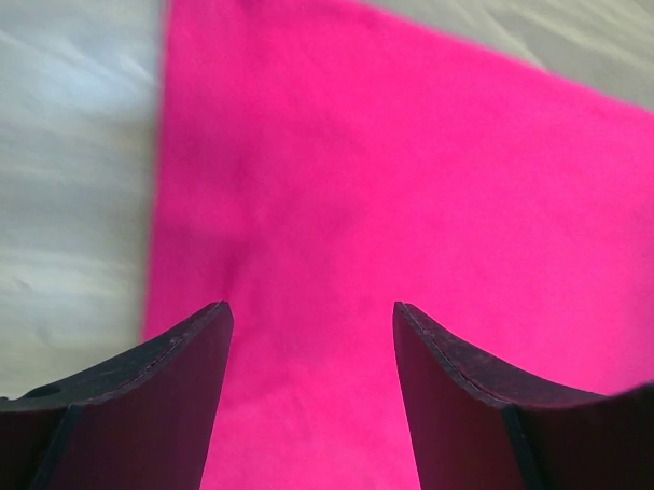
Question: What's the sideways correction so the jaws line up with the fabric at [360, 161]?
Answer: right 2.3 centimetres

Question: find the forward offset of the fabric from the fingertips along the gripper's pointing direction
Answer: 10.0 centimetres

